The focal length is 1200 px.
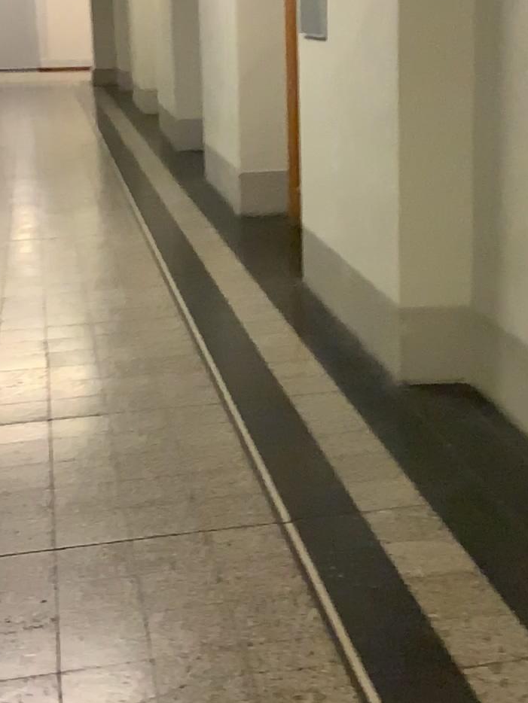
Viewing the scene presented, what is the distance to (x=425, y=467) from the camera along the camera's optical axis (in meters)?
3.68

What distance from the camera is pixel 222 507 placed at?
3.46 metres

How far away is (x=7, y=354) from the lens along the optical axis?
4821mm

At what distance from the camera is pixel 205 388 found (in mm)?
4380

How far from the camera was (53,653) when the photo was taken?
2740 millimetres

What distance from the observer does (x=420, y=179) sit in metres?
4.20

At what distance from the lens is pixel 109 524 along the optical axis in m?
3.37

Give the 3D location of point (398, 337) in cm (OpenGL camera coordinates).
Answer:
(50, 5, -451)

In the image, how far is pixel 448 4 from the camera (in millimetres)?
4021

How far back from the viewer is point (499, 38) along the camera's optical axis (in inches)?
158
